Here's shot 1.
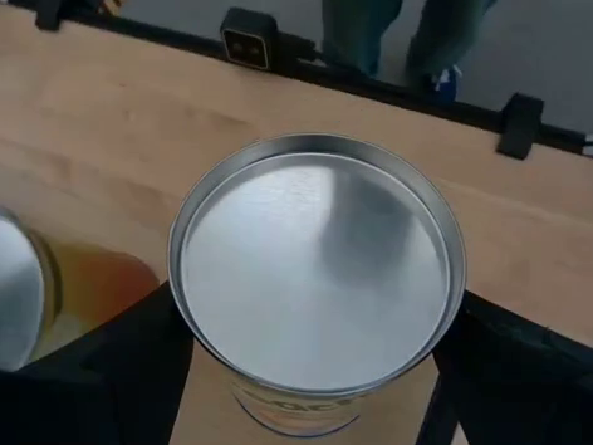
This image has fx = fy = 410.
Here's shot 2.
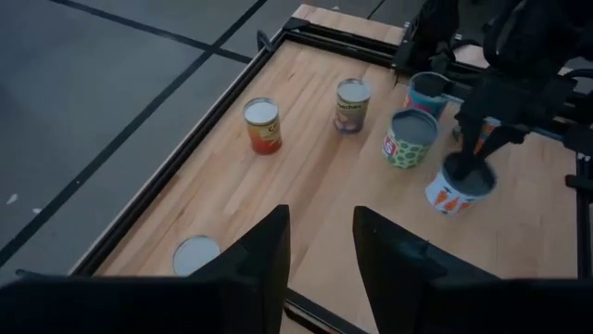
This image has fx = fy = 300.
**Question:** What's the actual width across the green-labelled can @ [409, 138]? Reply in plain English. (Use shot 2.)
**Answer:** Roughly 5.9 centimeters.

